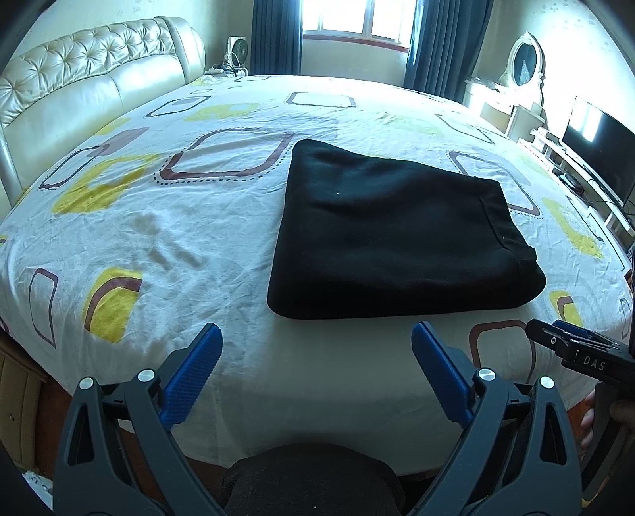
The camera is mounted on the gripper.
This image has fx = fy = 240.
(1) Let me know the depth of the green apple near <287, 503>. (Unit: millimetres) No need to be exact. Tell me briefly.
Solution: I can't spot any green apple.
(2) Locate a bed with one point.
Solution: <199, 238>
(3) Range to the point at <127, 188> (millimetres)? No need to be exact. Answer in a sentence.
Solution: Relative to the camera, the point at <127, 188> sits at a depth of 317 mm.
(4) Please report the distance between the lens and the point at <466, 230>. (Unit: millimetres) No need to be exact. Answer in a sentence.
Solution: The range from the camera to the point at <466, 230> is 220 mm.
